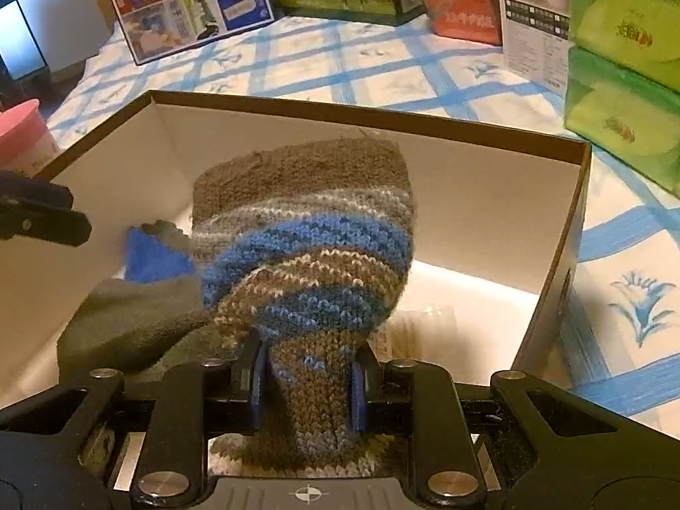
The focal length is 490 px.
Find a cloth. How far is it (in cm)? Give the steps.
Pixel: (347, 245)
Edge pixels: (206, 307), (393, 307)
Span in pixels = 393 - 206 = 187 px
Real span ≈ 5.3 cm
Distance from the camera = focal length · real span / span in pixels = 490 · 5.3 / 187 = 13.9 cm
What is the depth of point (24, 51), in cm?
277.2
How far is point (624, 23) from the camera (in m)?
0.300
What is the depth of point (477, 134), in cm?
23.9
